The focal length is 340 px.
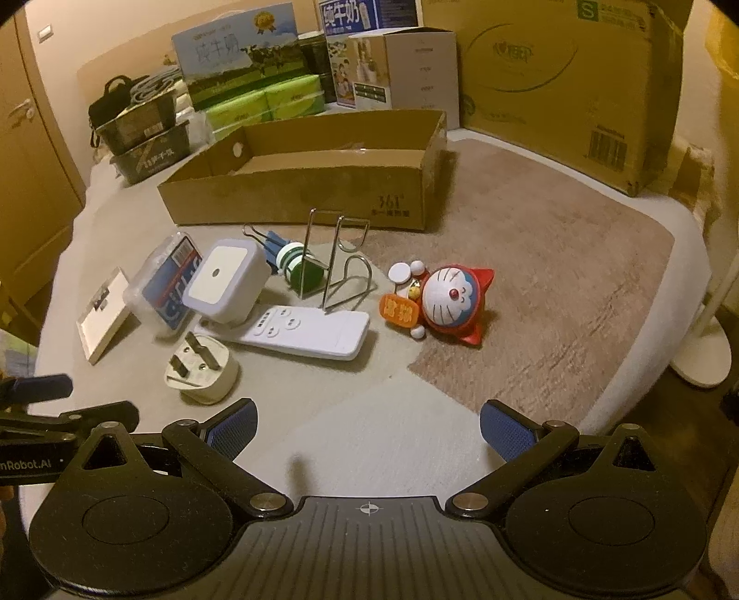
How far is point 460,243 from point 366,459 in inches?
8.21

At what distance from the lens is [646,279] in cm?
24.1

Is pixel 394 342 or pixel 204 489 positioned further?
pixel 394 342

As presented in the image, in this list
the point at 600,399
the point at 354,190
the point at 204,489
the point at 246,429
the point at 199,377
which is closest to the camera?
the point at 204,489

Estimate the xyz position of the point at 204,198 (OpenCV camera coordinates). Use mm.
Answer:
(-193, -142, 355)

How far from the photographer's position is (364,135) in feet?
1.50

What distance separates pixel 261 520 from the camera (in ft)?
0.17

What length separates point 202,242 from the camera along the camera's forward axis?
0.37 m

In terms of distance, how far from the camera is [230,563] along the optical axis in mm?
40

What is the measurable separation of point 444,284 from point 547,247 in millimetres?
146

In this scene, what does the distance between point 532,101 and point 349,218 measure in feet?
1.09

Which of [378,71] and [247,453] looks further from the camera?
[378,71]

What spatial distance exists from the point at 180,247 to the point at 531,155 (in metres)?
0.47

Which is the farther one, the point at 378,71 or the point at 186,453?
the point at 378,71

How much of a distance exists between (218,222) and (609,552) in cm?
43.8

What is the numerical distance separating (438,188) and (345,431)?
0.30 meters

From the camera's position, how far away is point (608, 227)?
295mm

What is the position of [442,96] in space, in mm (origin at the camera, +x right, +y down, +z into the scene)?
(118, -361, 466)

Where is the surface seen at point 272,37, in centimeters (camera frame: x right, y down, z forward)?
(-21.3, -62.3, 54.8)

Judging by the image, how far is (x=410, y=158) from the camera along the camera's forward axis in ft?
1.43

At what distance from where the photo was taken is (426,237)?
31.5cm

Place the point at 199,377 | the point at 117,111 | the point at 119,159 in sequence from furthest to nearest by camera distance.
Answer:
the point at 117,111, the point at 119,159, the point at 199,377

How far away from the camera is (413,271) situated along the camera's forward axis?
0.766ft
